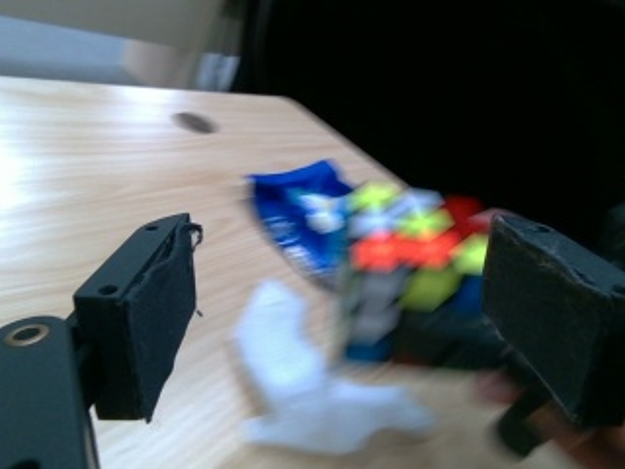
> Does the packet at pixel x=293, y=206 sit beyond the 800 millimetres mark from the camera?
Nope
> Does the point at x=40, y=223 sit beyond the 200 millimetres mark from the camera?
Yep
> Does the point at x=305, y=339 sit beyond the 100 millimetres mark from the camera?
Yep
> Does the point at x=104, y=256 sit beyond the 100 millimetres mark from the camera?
Yep
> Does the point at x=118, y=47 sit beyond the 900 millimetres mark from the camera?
Yep
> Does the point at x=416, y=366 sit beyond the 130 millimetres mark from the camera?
Yep
